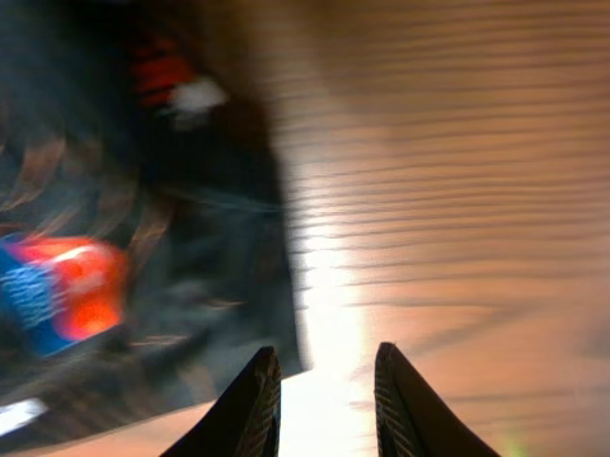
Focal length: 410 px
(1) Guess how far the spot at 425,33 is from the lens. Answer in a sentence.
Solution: In this image, the depth of the spot at 425,33 is roughly 124 millimetres.
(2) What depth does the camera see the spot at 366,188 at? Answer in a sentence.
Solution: The scene depth at the spot at 366,188 is 148 millimetres.
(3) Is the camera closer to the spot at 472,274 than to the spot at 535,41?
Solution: no
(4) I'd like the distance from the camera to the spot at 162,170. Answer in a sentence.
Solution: The z-distance from the camera to the spot at 162,170 is 127 millimetres.
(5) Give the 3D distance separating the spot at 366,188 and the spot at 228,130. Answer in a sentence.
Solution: The segment joining the spot at 366,188 and the spot at 228,130 has a length of 52 millimetres.
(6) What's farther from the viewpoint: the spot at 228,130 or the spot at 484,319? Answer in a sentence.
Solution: Between the spot at 228,130 and the spot at 484,319, the greater distance from the camera belongs to the spot at 484,319.
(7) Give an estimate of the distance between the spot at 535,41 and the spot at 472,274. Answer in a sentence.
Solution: Taking depth into account, the spot at 535,41 and the spot at 472,274 are 91 millimetres apart.
